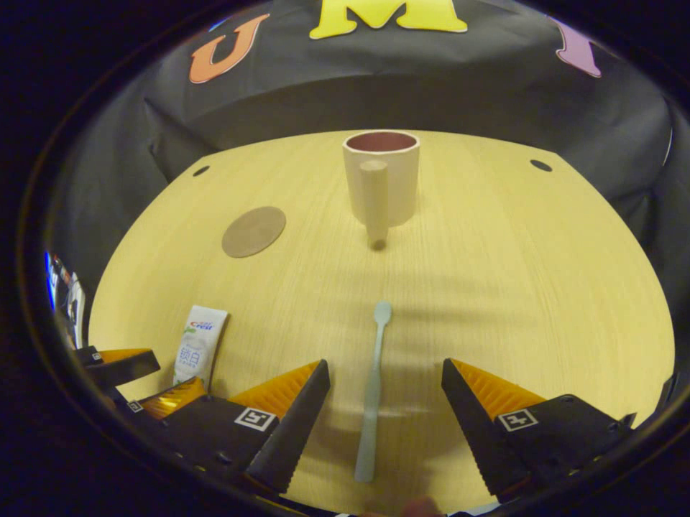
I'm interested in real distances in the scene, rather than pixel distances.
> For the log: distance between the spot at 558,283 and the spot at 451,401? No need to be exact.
19 cm
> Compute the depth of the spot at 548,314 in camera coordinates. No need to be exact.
15 cm
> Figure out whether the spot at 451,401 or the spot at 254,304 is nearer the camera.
The spot at 451,401
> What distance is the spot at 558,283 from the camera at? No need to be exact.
17 cm
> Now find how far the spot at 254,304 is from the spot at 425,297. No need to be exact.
16 cm
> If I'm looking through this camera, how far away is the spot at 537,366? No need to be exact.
13 cm
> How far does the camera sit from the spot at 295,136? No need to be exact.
58 cm
